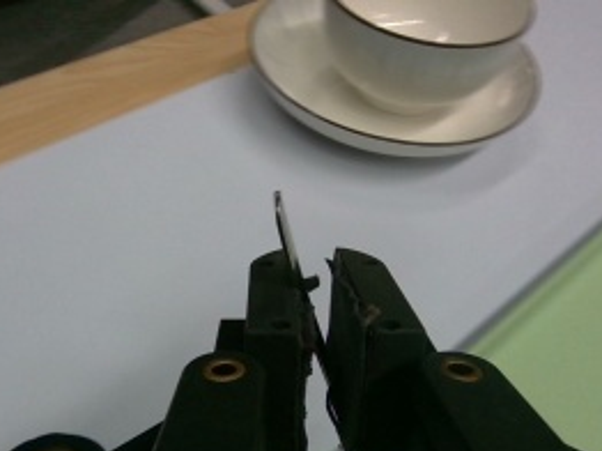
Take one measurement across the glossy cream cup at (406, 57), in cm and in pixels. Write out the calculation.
True span ≈ 9.6 cm
Endpoints: (332, 57), (513, 57)
Span in the image = 513 - 332 = 181 px
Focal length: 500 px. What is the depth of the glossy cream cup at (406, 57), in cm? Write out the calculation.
Distance = focal length × true span / span in the image = 500 × 9.6 / 181 = 26.5 cm
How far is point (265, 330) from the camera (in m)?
0.081
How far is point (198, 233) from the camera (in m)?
0.258
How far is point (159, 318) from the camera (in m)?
0.228
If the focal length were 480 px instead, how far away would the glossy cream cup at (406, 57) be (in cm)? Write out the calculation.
Distance = focal length × true span / span in the image = 480 × 9.6 / 181 = 25.5 cm
